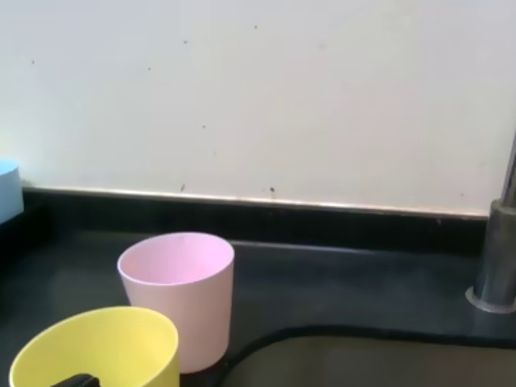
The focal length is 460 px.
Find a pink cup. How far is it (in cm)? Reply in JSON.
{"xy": [177, 264], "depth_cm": 34.2}
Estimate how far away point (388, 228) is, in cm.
49.7
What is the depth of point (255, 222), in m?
0.505
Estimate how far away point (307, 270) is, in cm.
46.8
